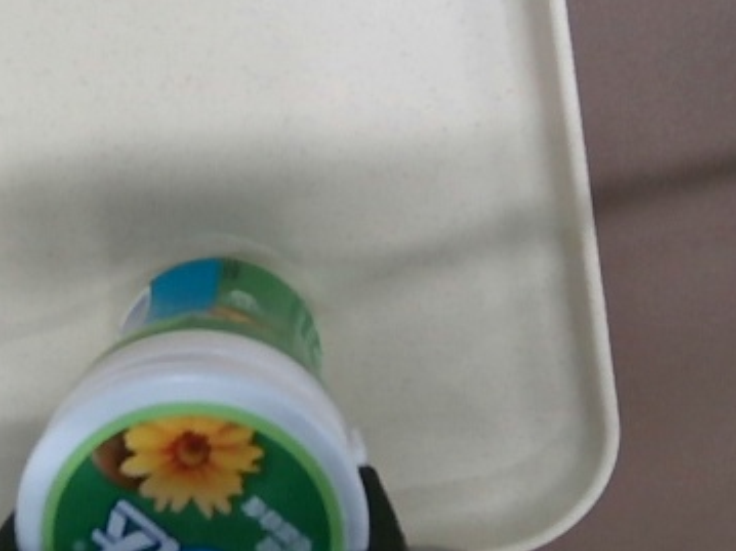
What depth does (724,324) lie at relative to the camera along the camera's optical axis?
21.2 cm

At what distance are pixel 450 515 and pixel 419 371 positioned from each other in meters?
0.043

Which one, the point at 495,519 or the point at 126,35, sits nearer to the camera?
the point at 126,35

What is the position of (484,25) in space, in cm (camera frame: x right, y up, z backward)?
(2.6, 5.7, -18.1)

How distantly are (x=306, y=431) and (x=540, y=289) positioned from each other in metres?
0.101

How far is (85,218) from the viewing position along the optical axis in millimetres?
186

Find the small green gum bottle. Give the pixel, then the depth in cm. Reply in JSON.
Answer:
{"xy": [197, 517], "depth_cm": 11.8}

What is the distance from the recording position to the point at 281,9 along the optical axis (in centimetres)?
17.5

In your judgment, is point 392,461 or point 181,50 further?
point 392,461

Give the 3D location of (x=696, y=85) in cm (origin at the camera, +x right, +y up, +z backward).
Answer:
(7.6, 4.5, -19.1)

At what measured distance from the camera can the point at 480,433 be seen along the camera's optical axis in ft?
0.700

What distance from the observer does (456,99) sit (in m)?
0.186

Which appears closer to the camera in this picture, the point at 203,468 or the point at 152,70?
the point at 203,468

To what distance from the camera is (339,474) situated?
0.119 metres

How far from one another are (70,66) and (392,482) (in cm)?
13.4

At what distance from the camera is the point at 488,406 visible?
211 millimetres

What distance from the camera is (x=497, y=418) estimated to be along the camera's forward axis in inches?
8.37

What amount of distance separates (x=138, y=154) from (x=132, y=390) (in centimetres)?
8.5
